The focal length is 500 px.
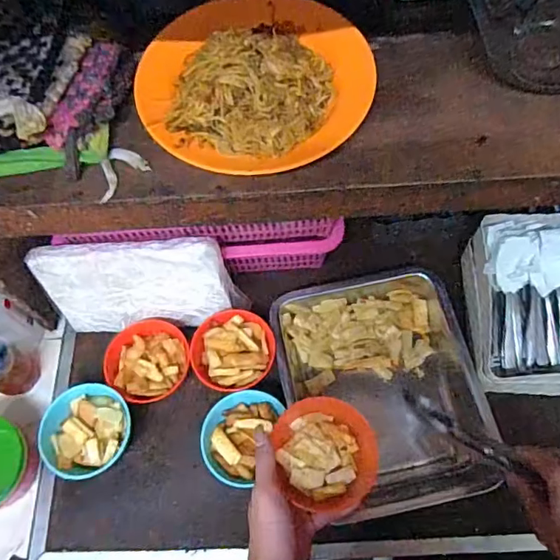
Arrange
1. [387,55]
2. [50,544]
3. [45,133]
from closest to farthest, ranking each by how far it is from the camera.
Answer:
[45,133] < [387,55] < [50,544]

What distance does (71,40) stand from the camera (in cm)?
45.1

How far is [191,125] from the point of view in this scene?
44.2cm

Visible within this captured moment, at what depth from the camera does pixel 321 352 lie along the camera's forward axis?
0.678 m

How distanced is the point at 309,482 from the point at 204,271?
10.95 inches

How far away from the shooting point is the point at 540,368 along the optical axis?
2.016 ft

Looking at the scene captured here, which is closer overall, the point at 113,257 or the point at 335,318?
the point at 113,257

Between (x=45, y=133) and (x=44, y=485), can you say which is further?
(x=44, y=485)

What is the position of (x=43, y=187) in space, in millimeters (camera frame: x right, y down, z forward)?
(-210, -82, 452)

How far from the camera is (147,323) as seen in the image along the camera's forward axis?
0.683 meters

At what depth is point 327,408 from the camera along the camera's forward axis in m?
0.562

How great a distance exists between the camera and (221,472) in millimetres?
591

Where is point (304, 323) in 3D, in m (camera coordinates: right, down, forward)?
(0.034, 0.060, 0.688)

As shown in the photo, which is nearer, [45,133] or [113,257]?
[45,133]

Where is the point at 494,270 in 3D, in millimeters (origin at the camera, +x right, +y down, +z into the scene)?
(272, -12, 621)

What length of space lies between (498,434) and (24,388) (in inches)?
24.62

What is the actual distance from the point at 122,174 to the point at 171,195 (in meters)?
0.049

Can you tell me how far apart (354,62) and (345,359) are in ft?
1.222

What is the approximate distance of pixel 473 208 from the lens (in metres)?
0.748

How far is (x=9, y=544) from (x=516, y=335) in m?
0.684

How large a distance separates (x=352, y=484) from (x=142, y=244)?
36.8 cm

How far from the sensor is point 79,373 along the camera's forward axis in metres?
0.698

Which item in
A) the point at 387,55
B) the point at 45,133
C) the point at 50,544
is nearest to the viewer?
the point at 45,133
